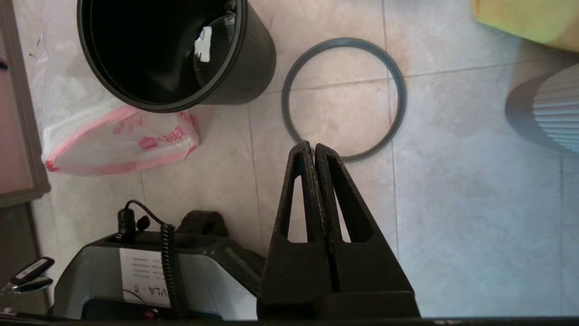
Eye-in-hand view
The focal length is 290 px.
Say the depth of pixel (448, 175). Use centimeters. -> 58.3
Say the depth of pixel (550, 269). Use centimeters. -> 56.4
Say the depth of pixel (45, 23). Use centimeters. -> 72.2
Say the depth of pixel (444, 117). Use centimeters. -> 56.9
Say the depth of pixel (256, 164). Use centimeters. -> 66.6
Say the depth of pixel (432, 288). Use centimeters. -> 61.7
